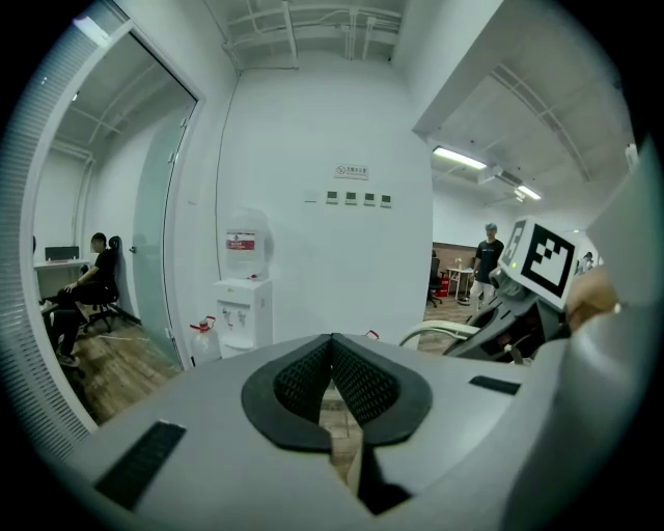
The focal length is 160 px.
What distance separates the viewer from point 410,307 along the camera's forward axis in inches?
45.21

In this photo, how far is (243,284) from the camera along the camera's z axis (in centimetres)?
87.1

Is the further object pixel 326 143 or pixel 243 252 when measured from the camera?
pixel 326 143

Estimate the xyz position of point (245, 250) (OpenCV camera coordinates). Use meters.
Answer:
(-0.516, -0.073, 0.872)

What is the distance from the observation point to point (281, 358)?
0.251 feet

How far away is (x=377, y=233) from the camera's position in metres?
1.102

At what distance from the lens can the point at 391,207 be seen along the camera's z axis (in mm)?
1088

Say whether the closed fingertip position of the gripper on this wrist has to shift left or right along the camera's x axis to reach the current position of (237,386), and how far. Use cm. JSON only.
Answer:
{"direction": "left", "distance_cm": 4.8}

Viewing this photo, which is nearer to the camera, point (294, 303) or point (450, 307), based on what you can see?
point (294, 303)

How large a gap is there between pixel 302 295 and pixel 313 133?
127.2 centimetres

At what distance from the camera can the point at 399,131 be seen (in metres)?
1.034

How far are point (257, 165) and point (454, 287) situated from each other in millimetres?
4913

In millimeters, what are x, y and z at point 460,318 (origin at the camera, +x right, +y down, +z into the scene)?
(2484, 1090, 2424)

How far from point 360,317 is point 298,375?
1.158 meters

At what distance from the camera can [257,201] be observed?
1073 mm

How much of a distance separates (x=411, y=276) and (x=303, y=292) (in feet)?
2.728

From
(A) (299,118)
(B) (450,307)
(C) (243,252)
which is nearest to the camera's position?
(C) (243,252)

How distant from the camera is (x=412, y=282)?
44.65 inches

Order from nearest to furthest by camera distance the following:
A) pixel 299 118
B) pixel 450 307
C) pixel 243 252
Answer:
pixel 243 252 → pixel 299 118 → pixel 450 307

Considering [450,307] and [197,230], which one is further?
[450,307]

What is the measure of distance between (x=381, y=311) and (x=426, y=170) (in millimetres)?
1213

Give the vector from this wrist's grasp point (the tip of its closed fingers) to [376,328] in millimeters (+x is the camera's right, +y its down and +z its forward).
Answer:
(345, 465, 1045)

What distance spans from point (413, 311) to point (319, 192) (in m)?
1.181

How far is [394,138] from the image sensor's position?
1.040 m

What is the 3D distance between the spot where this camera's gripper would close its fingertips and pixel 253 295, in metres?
0.878

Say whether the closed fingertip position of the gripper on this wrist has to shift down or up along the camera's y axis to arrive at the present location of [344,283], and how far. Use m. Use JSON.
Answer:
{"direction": "down", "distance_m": 0.100}

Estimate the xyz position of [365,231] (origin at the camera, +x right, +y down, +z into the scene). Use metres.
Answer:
(0.248, -0.222, 1.100)
